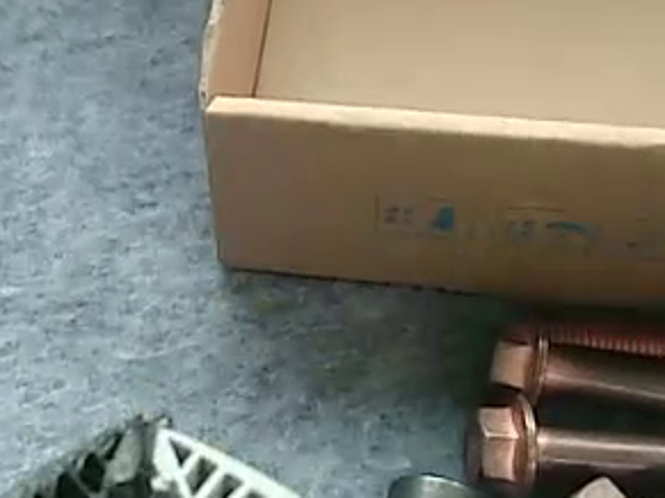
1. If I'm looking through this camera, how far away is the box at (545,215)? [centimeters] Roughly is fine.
20 cm
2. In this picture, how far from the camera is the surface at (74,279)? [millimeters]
224 mm
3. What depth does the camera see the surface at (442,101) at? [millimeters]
256 mm
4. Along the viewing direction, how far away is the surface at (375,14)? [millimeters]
271 mm
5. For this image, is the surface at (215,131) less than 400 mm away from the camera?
yes
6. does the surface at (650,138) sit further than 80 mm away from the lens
yes
